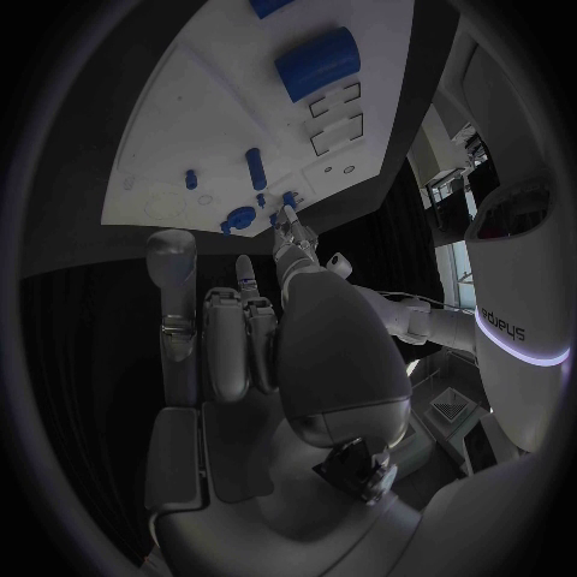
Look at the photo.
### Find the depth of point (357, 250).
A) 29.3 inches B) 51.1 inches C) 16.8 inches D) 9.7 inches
B)

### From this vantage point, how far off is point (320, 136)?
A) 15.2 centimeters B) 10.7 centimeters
A)

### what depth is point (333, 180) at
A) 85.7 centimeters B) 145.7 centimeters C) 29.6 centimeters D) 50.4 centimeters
C)

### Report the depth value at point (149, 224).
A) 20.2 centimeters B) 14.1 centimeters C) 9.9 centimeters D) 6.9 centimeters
A)

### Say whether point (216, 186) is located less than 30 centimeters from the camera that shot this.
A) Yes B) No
A)

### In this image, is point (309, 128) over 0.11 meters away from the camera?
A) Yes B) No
A)

